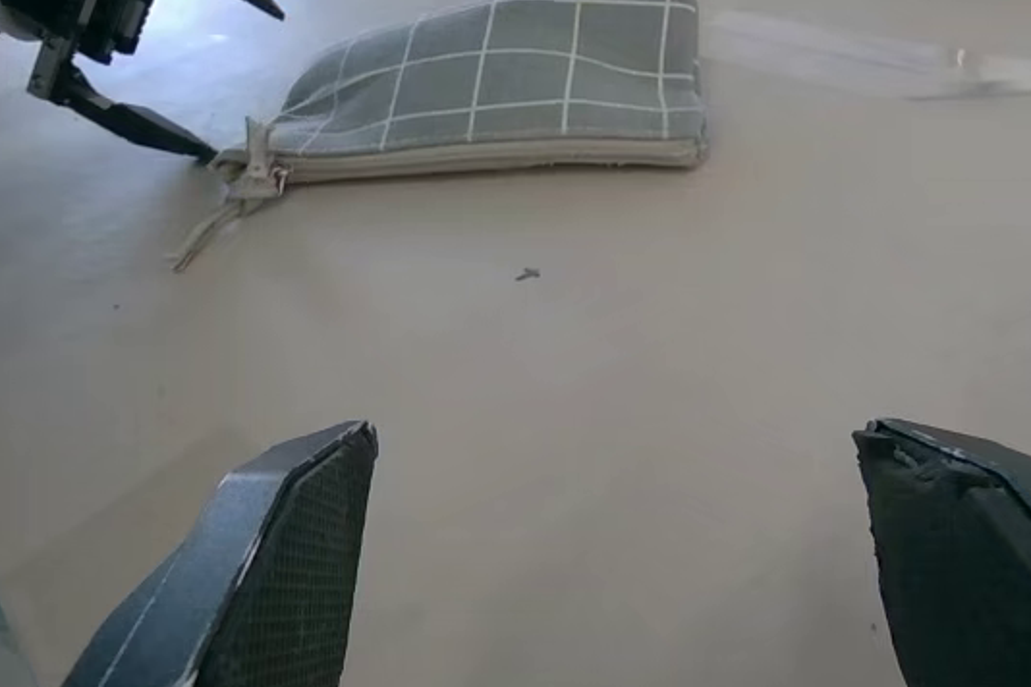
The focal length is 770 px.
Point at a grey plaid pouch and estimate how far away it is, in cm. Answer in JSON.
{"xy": [578, 72], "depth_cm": 30.9}
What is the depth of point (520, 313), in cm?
24.7
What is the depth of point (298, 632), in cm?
7.3
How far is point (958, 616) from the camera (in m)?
0.07
